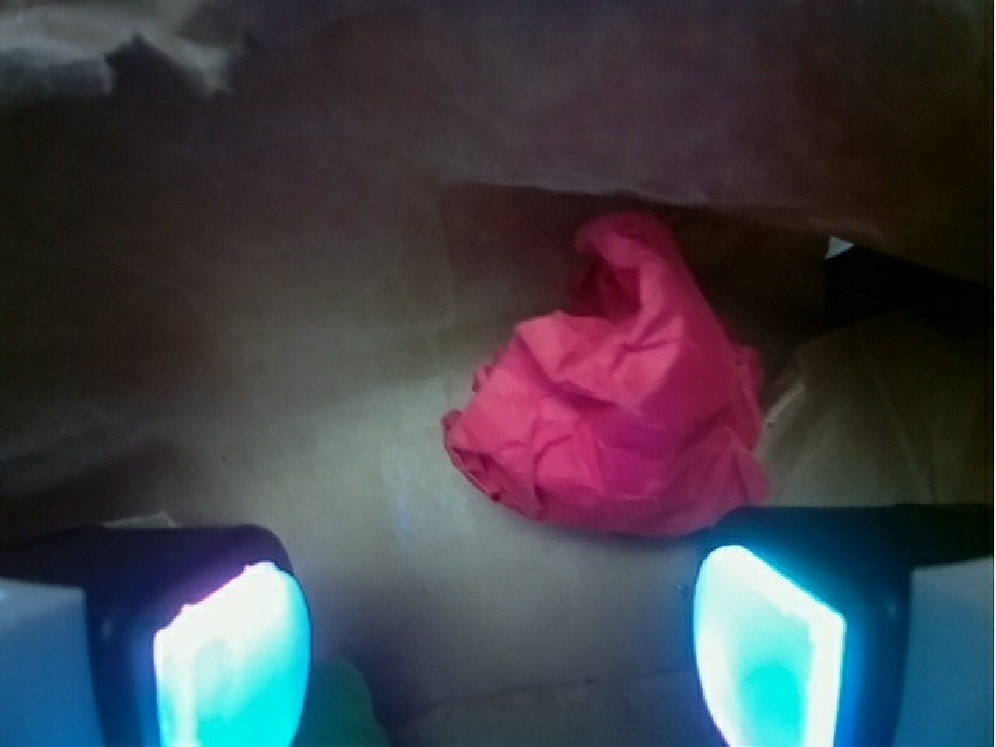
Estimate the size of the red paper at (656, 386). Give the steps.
Physical size ≈ 4.1 cm
Endpoints: (555, 524), (711, 312)
Size in pixels = √((711 − 555)² + (524 − 312)²) = 263 px
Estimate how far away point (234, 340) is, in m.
0.11
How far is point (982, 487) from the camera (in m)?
0.09
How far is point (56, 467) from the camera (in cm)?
11.9
